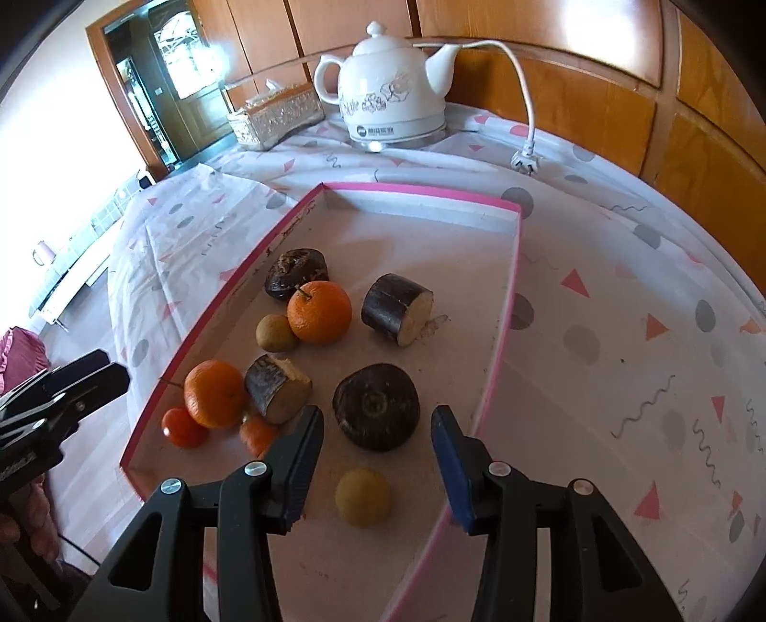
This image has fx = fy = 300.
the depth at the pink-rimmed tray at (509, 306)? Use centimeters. about 14.5 cm
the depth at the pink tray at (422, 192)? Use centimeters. about 22.4 cm
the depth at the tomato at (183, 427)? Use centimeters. about 14.3 cm
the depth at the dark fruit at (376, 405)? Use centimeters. about 13.5 cm
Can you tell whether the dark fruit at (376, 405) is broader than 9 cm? no
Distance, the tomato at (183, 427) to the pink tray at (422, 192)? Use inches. about 9.7 in
